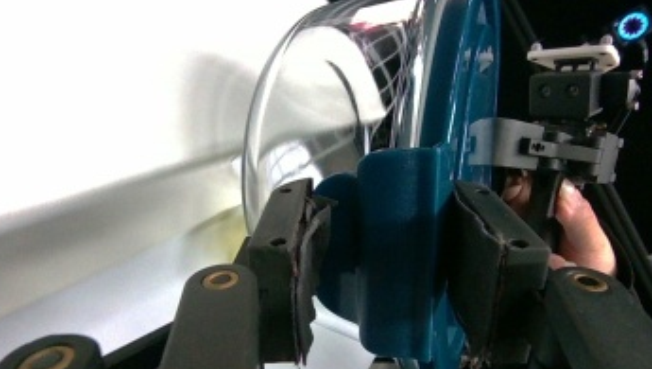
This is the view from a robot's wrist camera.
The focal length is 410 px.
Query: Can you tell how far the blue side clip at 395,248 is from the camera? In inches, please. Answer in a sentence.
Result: Measured from the camera, the blue side clip at 395,248 is 3.7 inches away.
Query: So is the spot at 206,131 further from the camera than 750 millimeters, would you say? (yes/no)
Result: no
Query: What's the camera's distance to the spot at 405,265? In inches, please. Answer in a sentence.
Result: The camera is separated from the spot at 405,265 by 3.7 inches.
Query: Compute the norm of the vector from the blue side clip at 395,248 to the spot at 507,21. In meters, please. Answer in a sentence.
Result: A string stretched from the blue side clip at 395,248 to the spot at 507,21 would measure 1.131 meters.
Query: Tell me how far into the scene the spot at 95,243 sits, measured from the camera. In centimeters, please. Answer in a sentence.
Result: The camera sees the spot at 95,243 at a depth of 30.2 centimeters.
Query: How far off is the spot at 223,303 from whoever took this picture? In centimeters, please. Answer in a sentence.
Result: The range from the camera to the spot at 223,303 is 6.5 centimeters.
